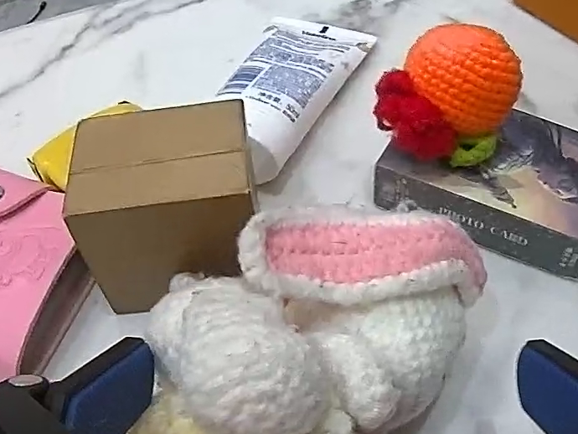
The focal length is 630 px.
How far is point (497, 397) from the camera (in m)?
0.197
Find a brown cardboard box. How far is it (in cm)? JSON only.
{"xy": [158, 201], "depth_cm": 17.7}
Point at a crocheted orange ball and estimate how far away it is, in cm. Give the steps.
Location: (465, 69)
Endpoints: (427, 30), (508, 114)
Size in pixels = √((508 − 427)² + (114 − 30)²) = 117 px
Actual size ≈ 4.2 cm
Depth = focal length × actual size / size in pixels = 630 × 4.2 / 117 = 22.6 cm
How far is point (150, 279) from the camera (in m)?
0.203
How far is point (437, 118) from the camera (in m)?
0.220
